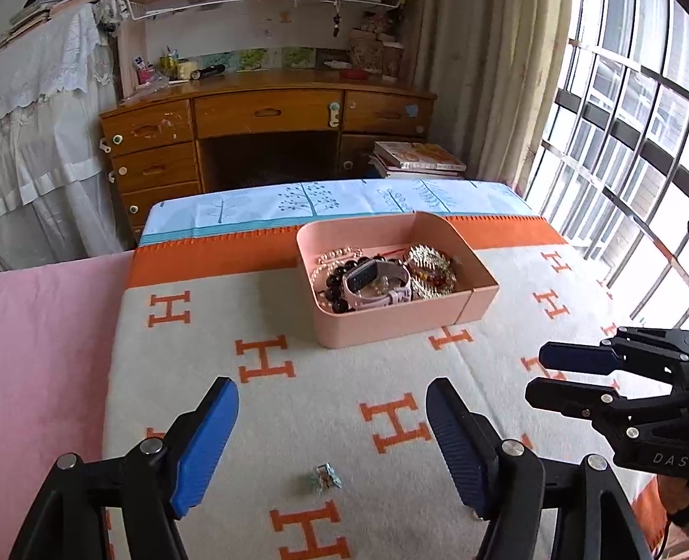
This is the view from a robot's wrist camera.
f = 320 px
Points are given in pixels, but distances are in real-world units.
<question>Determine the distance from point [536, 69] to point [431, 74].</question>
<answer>It's about 56.1cm.</answer>
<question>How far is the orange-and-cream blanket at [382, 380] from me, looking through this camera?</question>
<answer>The orange-and-cream blanket at [382, 380] sits about 25.2cm away.</answer>
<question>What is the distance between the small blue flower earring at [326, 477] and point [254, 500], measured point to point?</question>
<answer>I get 5.3cm.</answer>
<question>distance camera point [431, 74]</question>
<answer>Depth: 101.0cm.</answer>
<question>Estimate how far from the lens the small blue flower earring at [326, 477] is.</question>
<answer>The depth is 18.4cm.</answer>
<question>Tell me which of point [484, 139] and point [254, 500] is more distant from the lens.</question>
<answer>Looks like point [484, 139].</answer>
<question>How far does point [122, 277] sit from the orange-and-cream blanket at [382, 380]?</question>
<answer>Estimated: 48.2cm.</answer>
